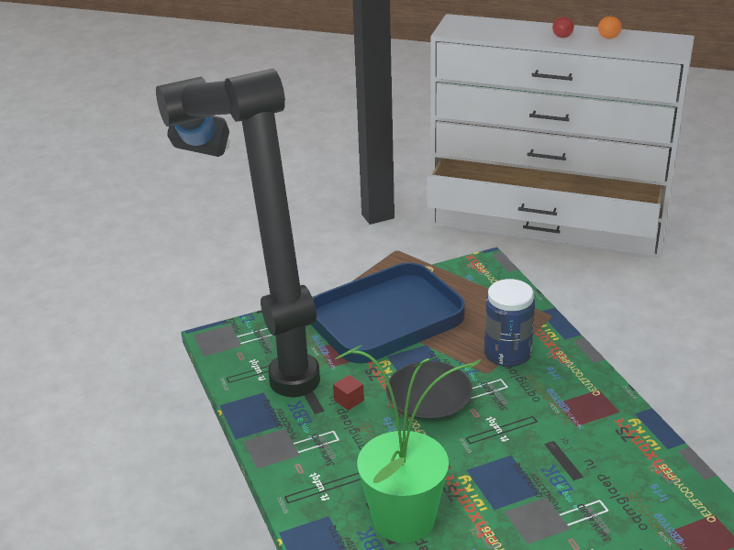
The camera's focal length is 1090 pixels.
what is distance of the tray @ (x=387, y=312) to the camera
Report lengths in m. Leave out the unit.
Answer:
2.03
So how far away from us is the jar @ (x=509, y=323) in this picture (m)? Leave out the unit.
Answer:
1.83
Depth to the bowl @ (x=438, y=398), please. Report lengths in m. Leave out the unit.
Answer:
1.83
